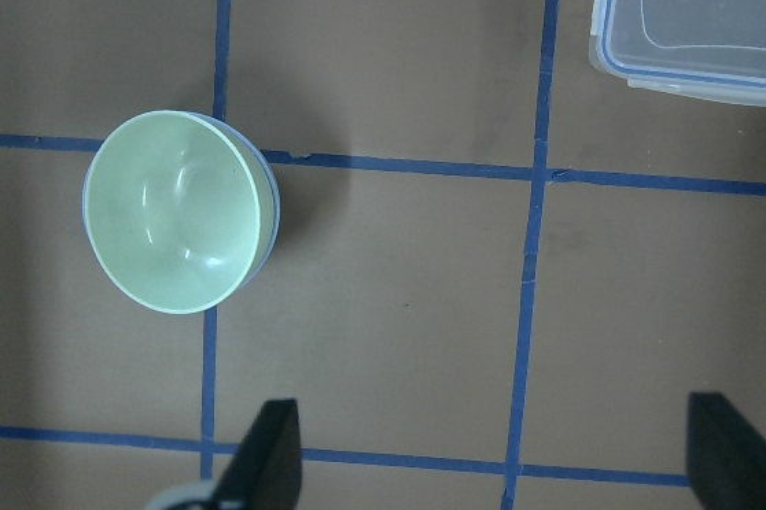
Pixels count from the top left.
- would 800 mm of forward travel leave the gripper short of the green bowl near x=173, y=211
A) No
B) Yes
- A
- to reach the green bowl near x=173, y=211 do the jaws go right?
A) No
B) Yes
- A
